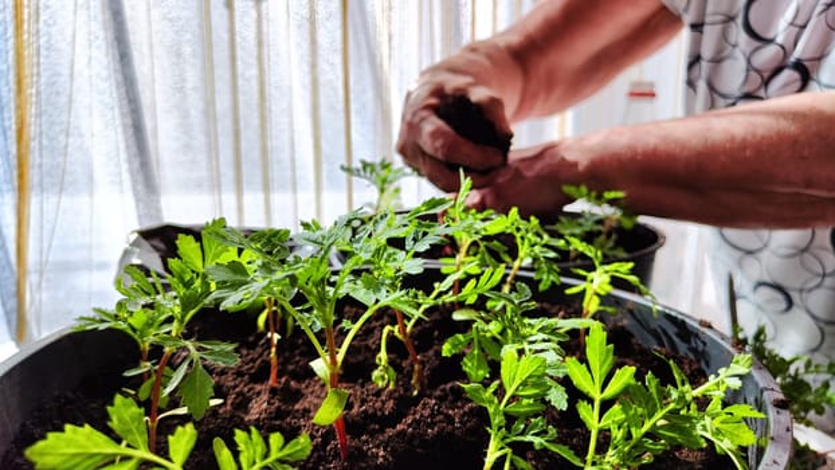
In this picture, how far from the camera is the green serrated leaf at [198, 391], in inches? 15.9
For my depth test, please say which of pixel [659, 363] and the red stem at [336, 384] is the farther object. pixel [659, 363]
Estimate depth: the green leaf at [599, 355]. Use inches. 16.6
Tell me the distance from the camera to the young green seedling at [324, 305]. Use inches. 16.9
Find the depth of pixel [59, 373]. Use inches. 20.6
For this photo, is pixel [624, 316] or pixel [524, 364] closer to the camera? pixel [524, 364]
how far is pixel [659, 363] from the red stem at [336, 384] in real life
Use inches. 9.0
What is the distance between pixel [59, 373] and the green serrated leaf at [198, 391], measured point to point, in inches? 6.3
